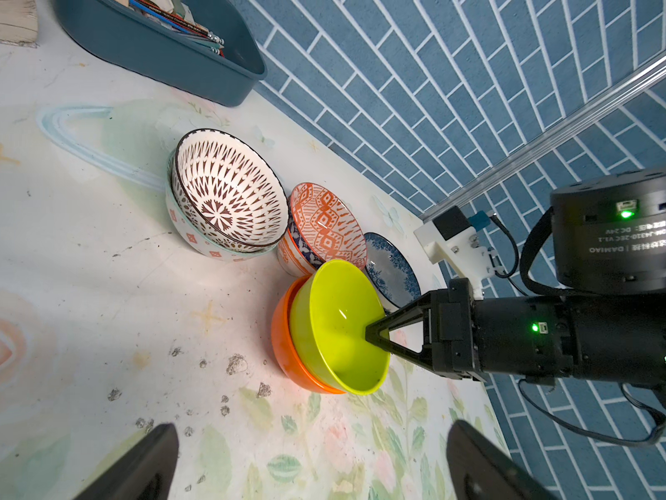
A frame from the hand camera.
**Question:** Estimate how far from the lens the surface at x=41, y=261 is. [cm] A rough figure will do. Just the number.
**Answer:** 18

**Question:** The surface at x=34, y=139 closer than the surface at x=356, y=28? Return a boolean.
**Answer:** true

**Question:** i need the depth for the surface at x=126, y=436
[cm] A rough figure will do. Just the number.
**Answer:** 17

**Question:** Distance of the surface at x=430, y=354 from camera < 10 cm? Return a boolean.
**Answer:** false

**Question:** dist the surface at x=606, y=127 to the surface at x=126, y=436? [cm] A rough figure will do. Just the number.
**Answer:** 98

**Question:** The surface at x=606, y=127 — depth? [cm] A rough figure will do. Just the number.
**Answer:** 70

